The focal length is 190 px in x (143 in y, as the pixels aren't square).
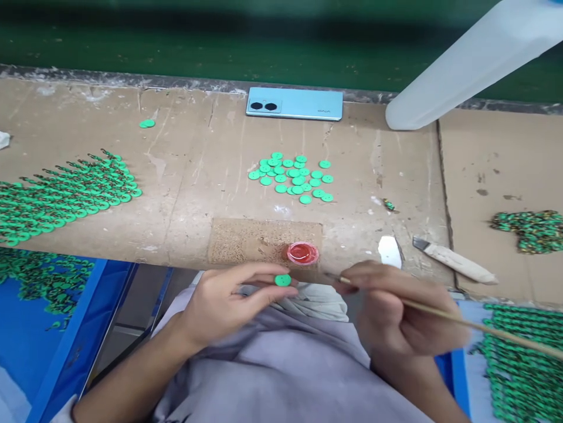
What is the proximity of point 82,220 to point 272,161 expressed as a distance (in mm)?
320

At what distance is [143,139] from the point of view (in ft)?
0.882

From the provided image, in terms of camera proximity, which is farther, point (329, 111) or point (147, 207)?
point (329, 111)

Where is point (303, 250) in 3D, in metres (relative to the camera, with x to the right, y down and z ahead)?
(0.028, 0.072, 0.277)

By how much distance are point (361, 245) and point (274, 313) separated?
214mm

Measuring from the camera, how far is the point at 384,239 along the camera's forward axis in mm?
315

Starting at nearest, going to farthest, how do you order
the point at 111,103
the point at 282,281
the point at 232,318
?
the point at 232,318 < the point at 282,281 < the point at 111,103

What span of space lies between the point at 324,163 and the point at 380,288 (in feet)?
0.805

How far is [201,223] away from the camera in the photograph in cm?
26.0

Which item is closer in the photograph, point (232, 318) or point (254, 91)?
point (232, 318)

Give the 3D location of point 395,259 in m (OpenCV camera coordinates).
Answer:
(0.156, 0.090, 0.312)

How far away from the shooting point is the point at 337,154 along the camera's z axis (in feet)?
1.094

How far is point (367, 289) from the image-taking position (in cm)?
14.9

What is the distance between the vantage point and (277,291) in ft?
0.619

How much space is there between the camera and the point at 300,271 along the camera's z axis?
0.274 metres

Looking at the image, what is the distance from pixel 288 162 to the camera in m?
0.309

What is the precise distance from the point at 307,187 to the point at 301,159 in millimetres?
62

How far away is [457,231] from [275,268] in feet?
0.981

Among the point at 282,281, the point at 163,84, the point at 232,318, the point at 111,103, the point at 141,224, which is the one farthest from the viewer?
the point at 163,84

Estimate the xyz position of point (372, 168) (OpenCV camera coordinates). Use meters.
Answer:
(0.139, -0.091, 0.341)

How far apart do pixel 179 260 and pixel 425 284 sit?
25.5 centimetres

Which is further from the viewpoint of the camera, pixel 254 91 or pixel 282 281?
pixel 254 91

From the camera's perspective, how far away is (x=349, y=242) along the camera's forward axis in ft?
0.990
